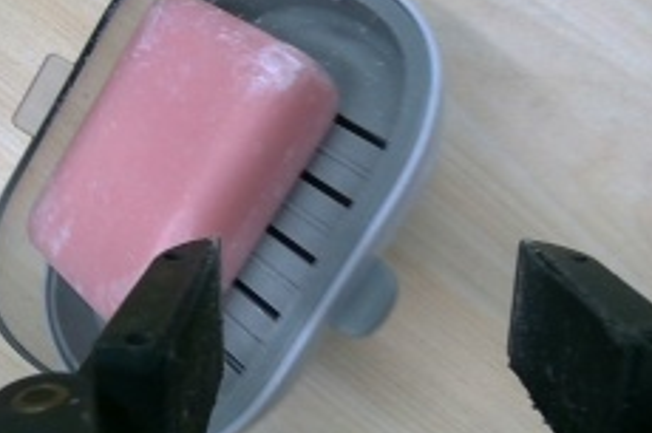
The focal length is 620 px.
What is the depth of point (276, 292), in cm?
17.9
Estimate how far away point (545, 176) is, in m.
0.189
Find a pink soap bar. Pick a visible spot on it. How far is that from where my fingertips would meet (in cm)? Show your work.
Where the fingertips would meet: at (365, 284), depth ≈ 11.2 cm
Pink soap bar: at (185, 157), depth ≈ 16.4 cm
Ahead = object depth - fingertip depth = 16.4 - 11.2 = 5.2 cm
Right of the fingertips ≈ -4.4 cm
Down from the fingertips ≈ -3.1 cm
Distance = √(ahead² + right² + down²) = √(5.2² + (-4.4)² + (-3.1)²) = 7.5 cm
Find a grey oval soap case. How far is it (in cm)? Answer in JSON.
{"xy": [316, 284], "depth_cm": 15.8}
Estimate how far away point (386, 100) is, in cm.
17.3
